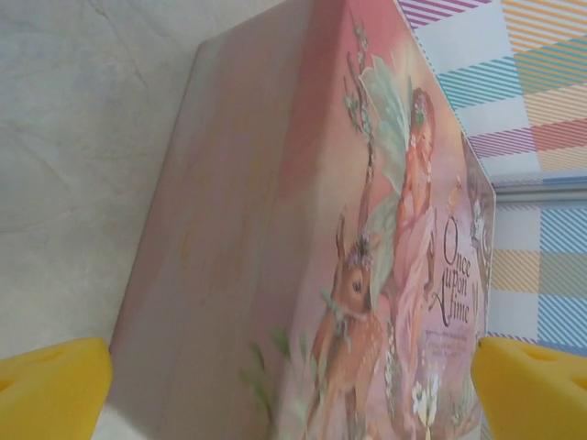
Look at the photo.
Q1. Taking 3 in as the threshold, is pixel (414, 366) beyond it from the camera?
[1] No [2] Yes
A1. 2

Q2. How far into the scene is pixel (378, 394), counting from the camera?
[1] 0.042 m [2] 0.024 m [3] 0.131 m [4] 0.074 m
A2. 3

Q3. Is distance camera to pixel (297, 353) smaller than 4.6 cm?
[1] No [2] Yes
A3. 1

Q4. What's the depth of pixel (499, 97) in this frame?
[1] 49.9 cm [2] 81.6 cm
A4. 1

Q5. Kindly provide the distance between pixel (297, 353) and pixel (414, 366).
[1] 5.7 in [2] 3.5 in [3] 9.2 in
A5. 2

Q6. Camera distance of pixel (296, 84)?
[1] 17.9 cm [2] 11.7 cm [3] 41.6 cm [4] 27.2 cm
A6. 2

